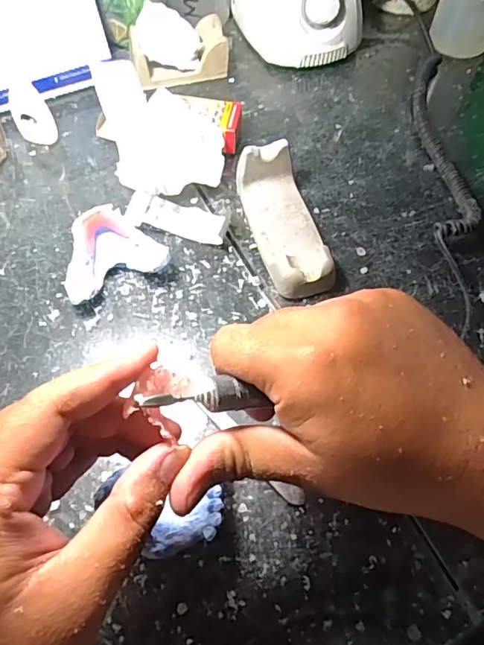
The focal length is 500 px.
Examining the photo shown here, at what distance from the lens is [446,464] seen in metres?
0.20

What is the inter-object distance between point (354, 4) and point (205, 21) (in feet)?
0.47

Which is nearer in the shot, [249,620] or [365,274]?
[249,620]

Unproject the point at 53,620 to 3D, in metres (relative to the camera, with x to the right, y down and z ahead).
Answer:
(-0.065, 0.102, 0.172)

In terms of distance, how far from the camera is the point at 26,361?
34.1 cm

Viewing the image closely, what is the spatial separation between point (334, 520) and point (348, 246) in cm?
20.6

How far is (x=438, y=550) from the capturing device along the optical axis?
0.29 m

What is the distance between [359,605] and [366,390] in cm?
14.5

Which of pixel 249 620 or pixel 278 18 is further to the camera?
pixel 278 18

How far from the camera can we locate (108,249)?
0.37 m

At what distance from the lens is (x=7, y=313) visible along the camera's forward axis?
14.20 inches

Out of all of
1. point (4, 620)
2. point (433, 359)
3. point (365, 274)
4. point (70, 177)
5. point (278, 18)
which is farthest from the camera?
point (278, 18)

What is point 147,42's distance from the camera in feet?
1.54

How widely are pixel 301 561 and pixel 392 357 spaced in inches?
5.64

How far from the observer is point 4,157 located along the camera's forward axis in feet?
1.40

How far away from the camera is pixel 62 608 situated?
0.17 metres

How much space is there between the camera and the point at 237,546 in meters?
0.28

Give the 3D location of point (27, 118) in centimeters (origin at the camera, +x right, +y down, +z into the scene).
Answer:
(-18.0, -17.1, 42.2)

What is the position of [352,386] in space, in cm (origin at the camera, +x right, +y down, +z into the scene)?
(4.4, 2.5, 20.0)

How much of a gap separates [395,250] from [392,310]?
0.18 m

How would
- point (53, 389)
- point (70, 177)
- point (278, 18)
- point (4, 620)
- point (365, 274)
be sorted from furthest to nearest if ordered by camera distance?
point (278, 18) → point (70, 177) → point (365, 274) → point (53, 389) → point (4, 620)

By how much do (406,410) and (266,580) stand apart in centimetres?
14.1
